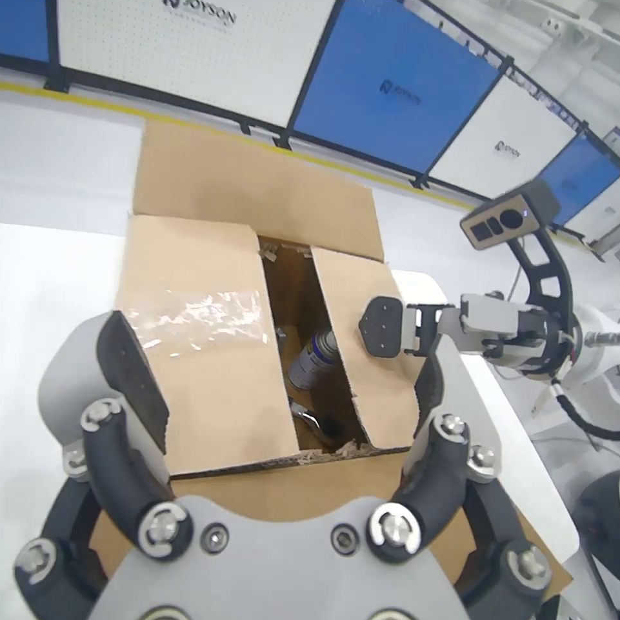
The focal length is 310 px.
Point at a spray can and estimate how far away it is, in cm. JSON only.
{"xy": [314, 359], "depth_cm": 36.9}
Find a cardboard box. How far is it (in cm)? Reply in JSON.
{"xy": [195, 291], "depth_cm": 26.1}
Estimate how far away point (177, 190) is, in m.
0.308
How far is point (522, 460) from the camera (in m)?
0.513
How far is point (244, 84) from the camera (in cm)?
200.3
